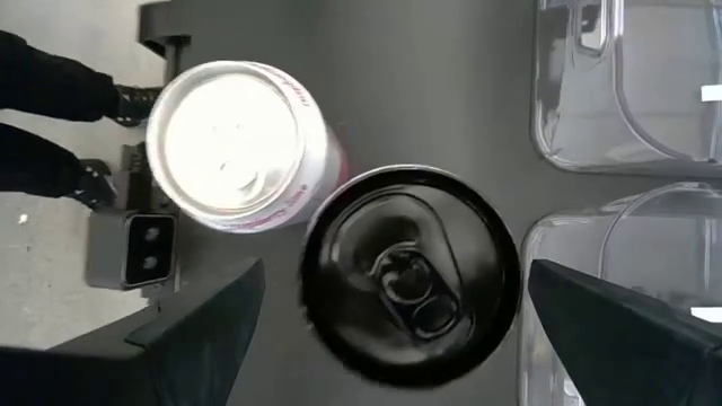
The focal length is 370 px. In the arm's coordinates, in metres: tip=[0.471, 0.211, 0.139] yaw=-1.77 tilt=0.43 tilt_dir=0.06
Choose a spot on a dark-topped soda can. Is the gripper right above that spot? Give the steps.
Dark-topped soda can: at (408, 276)
Spot straight below the gripper: (397, 266)
Error right in the picture: about 0.004 m
Error up in the picture: about -0.002 m
Picture right, in the arm's axes = (cos(yaw), sin(yaw)) = (cos(-1.77), sin(-1.77)) = (-0.198, -0.980)
Picture up, in the arm's axes = (-sin(yaw), cos(yaw)) = (0.980, -0.198)
Move = error right * picture right + error up * picture up = 0.004 * (-0.198, -0.980) + (-0.002) * (0.980, -0.198) = (-0.003, -0.004) m
Target = tip + move = (0.471, 0.211) + (-0.003, -0.004) = (0.468, 0.207) m
Distance to move = sqrt((-0.003)^2 + (-0.004)^2) = 0.005 m
Lined up (within 0.02 m)? 0.005 < 0.02, so yes
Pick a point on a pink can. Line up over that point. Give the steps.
Pink can: at (230, 143)
Spot straight below the gripper: (397, 266)
Error right in the picture: about -0.061 m
Error up in the picture: about 0.042 m
Picture right, in the arm's axes = (cos(yaw), sin(yaw)) = (cos(-1.77), sin(-1.77)) = (-0.198, -0.980)
Picture up, in the arm's axes = (-sin(yaw), cos(yaw)) = (0.980, -0.198)
Move = error right * picture right + error up * picture up = -0.061 * (-0.198, -0.980) + 0.042 * (0.980, -0.198) = (0.053, 0.051) m
Target = tip + move = (0.471, 0.211) + (0.053, 0.051) = (0.524, 0.262) m
Distance to move = sqrt(0.053^2 + 0.051^2) = 0.074 m
Already lined up (within 0.02 m)? 0.074 >= 0.02, so no
